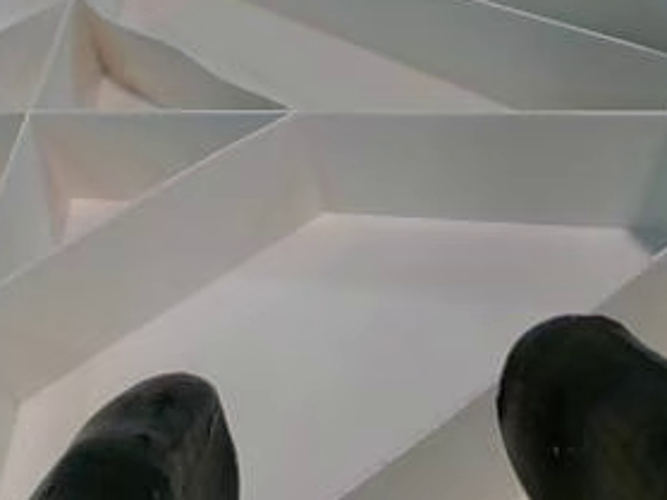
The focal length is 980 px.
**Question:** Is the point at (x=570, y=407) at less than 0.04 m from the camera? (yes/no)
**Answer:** No.

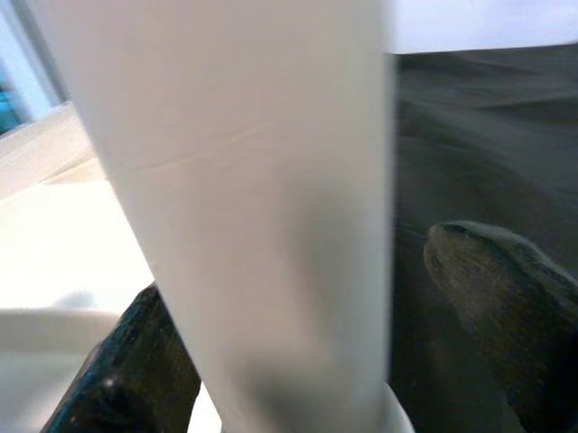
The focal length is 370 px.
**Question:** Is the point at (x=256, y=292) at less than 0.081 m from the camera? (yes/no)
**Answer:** Yes.

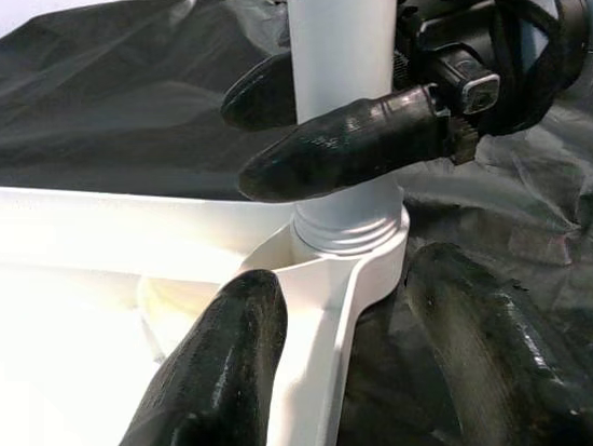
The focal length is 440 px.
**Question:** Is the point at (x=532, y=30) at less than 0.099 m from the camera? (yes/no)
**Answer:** No.

